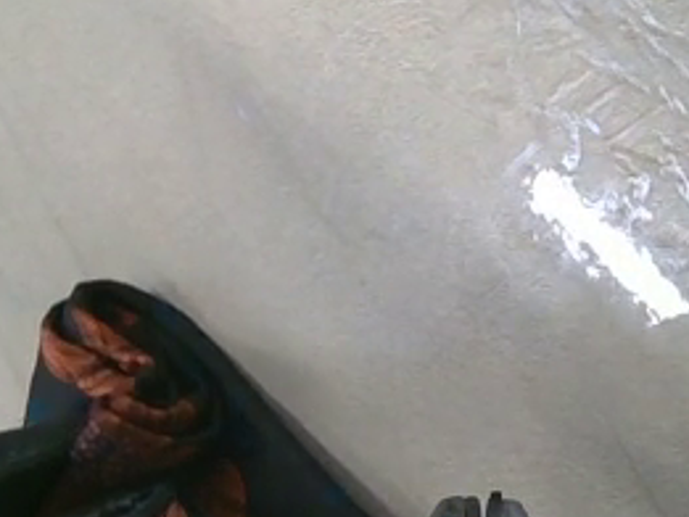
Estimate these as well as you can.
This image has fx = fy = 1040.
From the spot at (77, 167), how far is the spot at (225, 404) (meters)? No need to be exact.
0.08

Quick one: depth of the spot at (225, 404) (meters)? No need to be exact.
0.24

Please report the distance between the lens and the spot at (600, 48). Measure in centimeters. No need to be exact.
18

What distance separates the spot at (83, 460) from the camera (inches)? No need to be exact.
8

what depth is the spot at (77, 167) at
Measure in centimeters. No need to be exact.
28

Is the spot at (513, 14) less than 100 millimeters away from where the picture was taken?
no

